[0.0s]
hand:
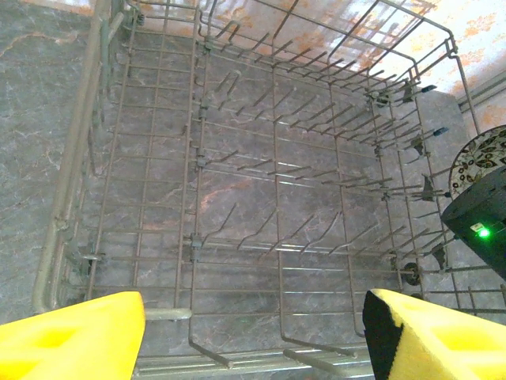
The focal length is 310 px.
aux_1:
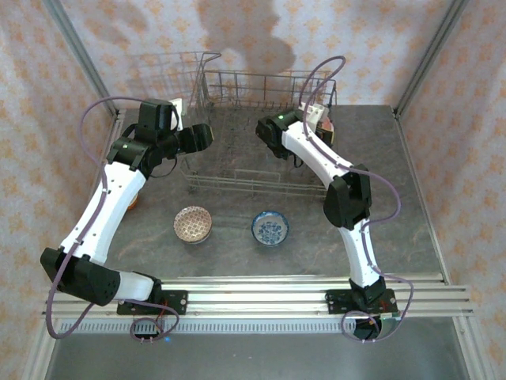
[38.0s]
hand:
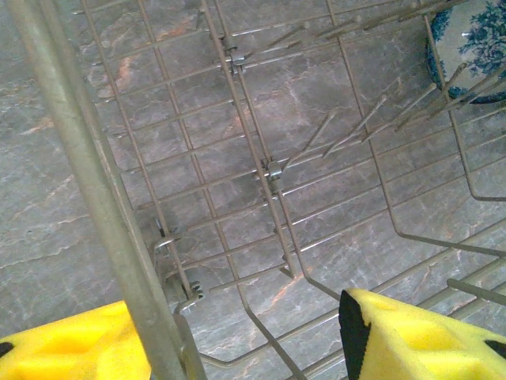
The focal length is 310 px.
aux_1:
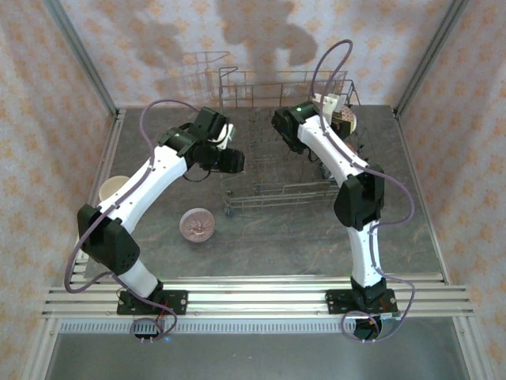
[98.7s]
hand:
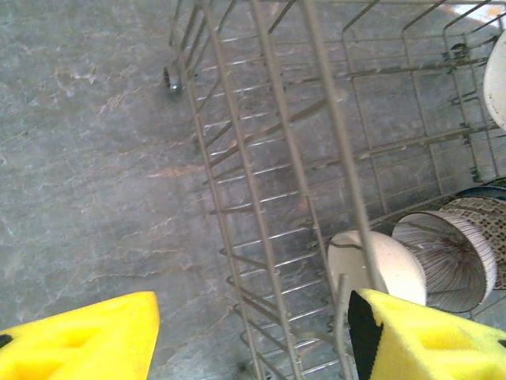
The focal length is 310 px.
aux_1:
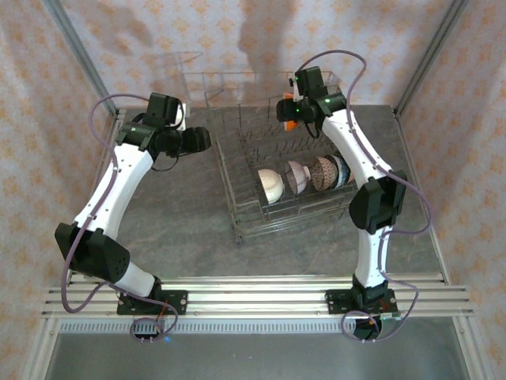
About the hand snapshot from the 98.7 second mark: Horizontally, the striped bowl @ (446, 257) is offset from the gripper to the right.
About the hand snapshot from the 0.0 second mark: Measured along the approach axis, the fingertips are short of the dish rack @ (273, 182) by 35.6 cm.
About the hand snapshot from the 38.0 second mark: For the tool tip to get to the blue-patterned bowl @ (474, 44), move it 22.5 cm to the right, 7.0 cm up and 28.3 cm forward.
